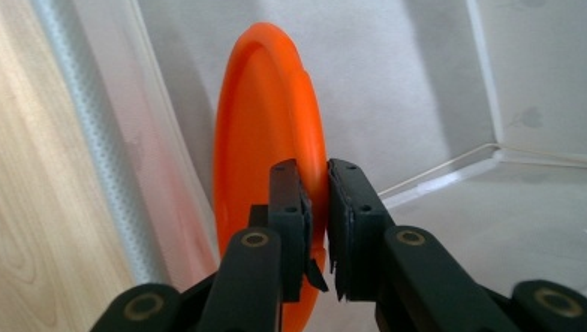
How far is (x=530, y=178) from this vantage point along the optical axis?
0.262 metres

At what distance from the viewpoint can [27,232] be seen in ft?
0.753

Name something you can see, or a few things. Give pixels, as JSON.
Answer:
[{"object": "orange plate", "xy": [268, 141]}]

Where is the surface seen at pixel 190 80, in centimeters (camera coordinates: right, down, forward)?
(-7.8, -6.5, 24.3)

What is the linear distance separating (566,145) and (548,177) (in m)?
0.027

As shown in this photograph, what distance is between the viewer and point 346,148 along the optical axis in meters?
0.275

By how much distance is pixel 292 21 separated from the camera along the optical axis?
25.4 centimetres

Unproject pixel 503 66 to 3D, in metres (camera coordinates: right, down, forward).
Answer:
(0.181, -0.086, 0.282)

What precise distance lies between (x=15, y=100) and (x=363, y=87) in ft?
0.846

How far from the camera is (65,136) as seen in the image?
0.228 metres

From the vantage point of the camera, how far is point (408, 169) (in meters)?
0.289

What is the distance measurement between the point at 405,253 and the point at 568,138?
0.262 meters

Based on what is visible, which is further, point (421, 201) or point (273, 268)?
point (421, 201)

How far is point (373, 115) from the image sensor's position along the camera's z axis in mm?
277

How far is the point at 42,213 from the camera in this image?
0.230 m

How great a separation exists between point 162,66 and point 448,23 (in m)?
0.240

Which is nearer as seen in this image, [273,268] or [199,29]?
[273,268]

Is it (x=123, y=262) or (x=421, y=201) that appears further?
(x=421, y=201)
